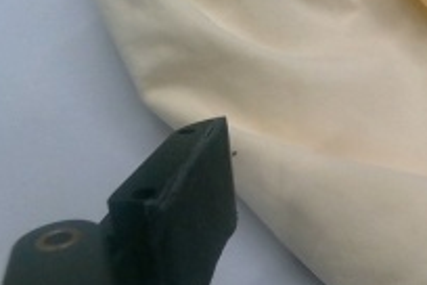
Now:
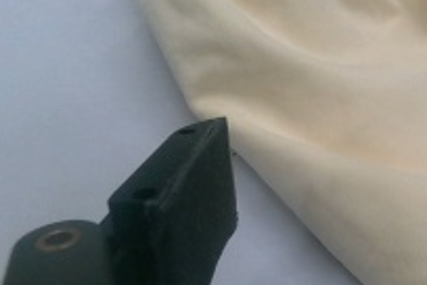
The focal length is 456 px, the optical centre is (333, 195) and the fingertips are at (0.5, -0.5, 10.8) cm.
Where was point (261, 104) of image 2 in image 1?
[213, 96]
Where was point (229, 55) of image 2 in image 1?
[179, 46]
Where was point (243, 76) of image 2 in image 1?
[194, 68]
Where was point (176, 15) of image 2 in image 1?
[127, 7]
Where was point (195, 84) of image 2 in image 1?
[147, 76]
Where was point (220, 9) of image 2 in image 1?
[171, 1]
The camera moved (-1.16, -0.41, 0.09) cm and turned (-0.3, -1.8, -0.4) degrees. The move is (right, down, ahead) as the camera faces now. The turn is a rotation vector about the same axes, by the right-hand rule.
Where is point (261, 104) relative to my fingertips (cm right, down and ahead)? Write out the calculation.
Same point in image 1: (213, 96)
Lens distortion: small
Without the rotation = (213, 96) rotated by (0.3, 1.8, 0.4) degrees = (229, 93)
Disparity in x = 229 - 261 = -32 px
Pixels from centre = 229 - 333 = -104 px
Depth = (focal length * move right - pixels from centre * move ahead) / disparity = (456 * (-1.16) - (-104) * 0.09) / (-32) = (-528.96 - (-9.36)) / (-32) = -519.6 / (-32) = 16.2 cm
Right of the camera = (x - centre x) * depth / focal length = (261 - 333) * 16.2 / 456 = -2.6 cm
Down from the camera = (y - centre y) * depth / focal length = (104 - 195) * 16.2 / 456 = -3.2 cm
From the fingertips = (right, down, depth) - fingertips = (-2.6, -3.2, 16.2) - (0.5, -0.5, 10.8) = (-3.1, -2.7, 5.4) cm
Is that point where the fingertips would close? no
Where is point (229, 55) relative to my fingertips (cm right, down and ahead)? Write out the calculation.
Same point in image 1: (179, 46)
Lens distortion: small
Without the rotation = (179, 46) rotated by (0.3, 1.8, 0.4) degrees = (196, 44)
Disparity in x = 196 - 229 = -33 px
Pixels from centre = 196 - 333 = -137 px
Depth = (focal length * move right - pixels from centre * move ahead) / disparity = (456 * (-1.16) - (-137) * 0.09) / (-33) = (-528.96 - (-12.33)) / (-33) = -516.63 / (-33) = 15.7 cm
Right of the camera = (x - centre x) * depth / focal length = (229 - 333) * 15.7 / 456 = -3.6 cm
Down from the camera = (y - centre y) * depth / focal length = (55 - 195) * 15.7 / 456 = -4.8 cm
From the fingertips = (right, down, depth) - fingertips = (-3.6, -4.8, 15.7) - (0.5, -0.5, 10.8) = (-4.1, -4.3, 4.9) cm
Is that point where the fingertips would close? no
